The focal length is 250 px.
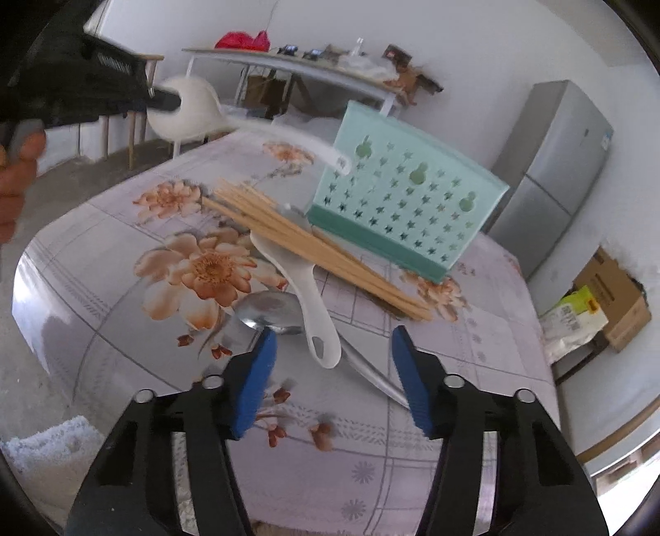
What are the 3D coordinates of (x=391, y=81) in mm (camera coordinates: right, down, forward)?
(234, -807, 824)

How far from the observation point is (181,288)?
157 millimetres

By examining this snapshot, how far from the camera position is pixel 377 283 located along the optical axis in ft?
0.76

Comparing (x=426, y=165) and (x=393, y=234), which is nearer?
(x=426, y=165)

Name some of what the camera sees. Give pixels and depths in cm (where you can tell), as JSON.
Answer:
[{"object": "white scoop", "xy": [305, 288]}, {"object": "holder", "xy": [412, 205], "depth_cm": 24.7}, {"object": "metal spoon", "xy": [268, 309], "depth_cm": 17.0}, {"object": "floral plastic cloth", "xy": [123, 330], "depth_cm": 11.4}]

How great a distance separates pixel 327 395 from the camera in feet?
0.50

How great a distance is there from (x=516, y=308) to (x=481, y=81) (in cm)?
212.1

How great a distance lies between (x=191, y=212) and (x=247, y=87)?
71.44 inches

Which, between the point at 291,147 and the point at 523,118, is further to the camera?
the point at 523,118

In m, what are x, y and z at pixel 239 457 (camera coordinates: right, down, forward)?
(-0.052, 0.101, 0.101)

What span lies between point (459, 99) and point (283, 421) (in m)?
2.30

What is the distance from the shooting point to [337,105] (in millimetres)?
1708

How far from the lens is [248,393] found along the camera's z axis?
3.00 inches

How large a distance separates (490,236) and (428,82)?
1.27m

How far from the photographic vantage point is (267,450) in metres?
0.11

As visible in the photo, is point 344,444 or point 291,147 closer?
point 344,444

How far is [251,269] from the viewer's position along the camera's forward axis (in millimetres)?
200

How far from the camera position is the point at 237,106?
1113 millimetres
